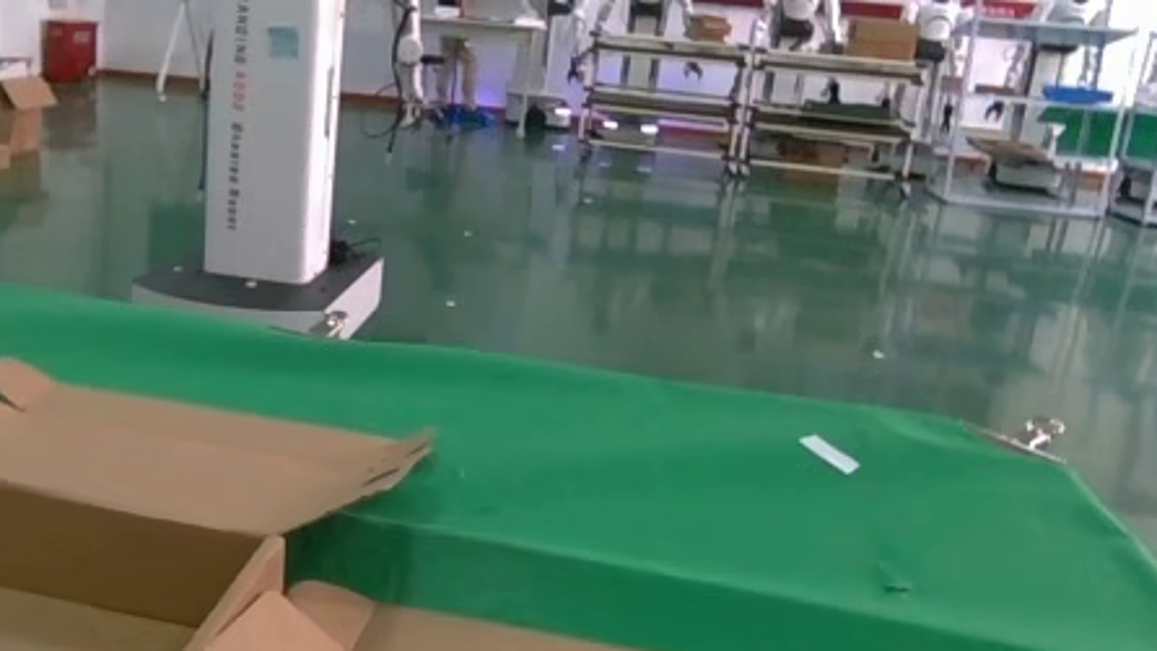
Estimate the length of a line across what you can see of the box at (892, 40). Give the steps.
Real size ≈ 36.7 cm
Edge pixels: (850, 35), (917, 43)
Size in the image = sqrt((917 - 850)^2 + (43 - 35)^2) = 67 px
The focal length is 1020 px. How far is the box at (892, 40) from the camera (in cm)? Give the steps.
Distance from the camera = focal length * real size / size in the image = 1020 * 36.7 / 67 = 558.7 cm
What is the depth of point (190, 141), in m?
5.83
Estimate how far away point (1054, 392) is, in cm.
306.5
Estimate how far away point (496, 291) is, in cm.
362.0
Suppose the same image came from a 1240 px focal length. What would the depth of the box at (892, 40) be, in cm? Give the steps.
Distance from the camera = focal length * real size / size in the image = 1240 * 36.7 / 67 = 679.2 cm
